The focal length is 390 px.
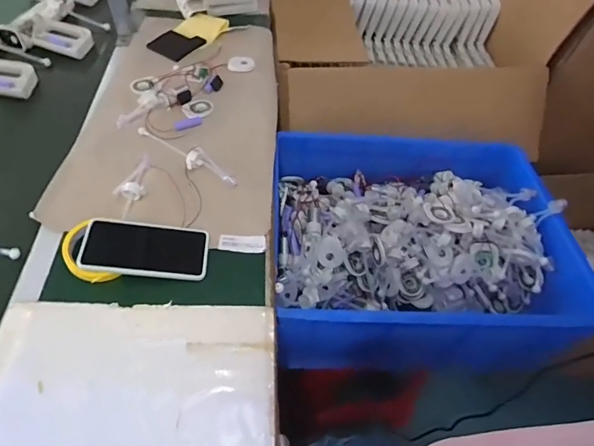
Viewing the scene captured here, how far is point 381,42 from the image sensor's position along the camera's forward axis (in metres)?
1.258

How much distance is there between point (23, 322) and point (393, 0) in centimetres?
127.4

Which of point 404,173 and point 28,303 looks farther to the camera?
point 404,173

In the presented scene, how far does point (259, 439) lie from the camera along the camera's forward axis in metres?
0.435

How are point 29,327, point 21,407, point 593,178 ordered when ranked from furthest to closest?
point 593,178 > point 29,327 > point 21,407

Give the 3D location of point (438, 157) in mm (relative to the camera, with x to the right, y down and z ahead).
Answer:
(288, -134, 825)

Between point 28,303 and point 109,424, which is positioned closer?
point 109,424

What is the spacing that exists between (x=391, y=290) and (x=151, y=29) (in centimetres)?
80.1

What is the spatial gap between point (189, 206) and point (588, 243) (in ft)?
4.029

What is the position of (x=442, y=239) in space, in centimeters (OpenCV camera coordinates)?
(25.6, 2.8, 71.3)

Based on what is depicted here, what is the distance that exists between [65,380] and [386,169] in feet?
2.263

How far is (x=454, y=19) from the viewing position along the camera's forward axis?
1.238m

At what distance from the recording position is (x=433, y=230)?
71.5cm

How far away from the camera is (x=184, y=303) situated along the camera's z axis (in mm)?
516

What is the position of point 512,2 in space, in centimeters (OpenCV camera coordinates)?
(59.4, -61.0, 112.2)

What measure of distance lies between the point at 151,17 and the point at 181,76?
285 mm

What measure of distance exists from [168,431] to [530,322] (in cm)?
49.7

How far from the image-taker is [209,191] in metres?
0.634

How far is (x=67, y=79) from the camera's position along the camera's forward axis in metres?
0.812

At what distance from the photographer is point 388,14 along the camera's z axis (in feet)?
4.048

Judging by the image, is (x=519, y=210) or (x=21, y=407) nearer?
(x=21, y=407)

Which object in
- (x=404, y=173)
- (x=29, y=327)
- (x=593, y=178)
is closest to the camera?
(x=29, y=327)

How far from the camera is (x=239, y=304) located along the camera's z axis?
0.527 metres
